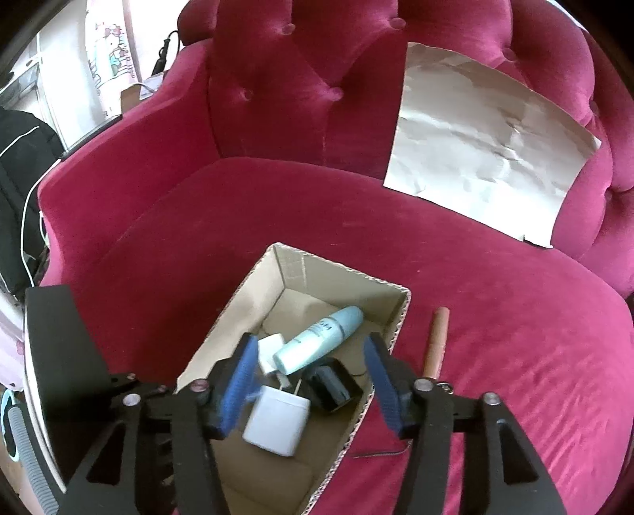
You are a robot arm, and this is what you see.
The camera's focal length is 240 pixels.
Give the depth of point (x=170, y=302) relative to the camera. Report lengths in m. Leave out the unit.
0.255
Can you tell if point (x=438, y=236) is closer to the camera than point (x=195, y=360)? (yes/no)
No
depth of point (x=338, y=147)
Report lengths in m. Leave out the unit.
0.371
Could you estimate how far point (x=159, y=138) is from the camera, in m? Leave out the unit.
0.342
Tell me the distance from the camera to point (x=267, y=252). Report lengths in m. Leave out the unit.
0.196
Give an estimate of the distance between point (x=159, y=138) and point (x=338, y=147). Report lengths in m. Leave out the unit.
0.341
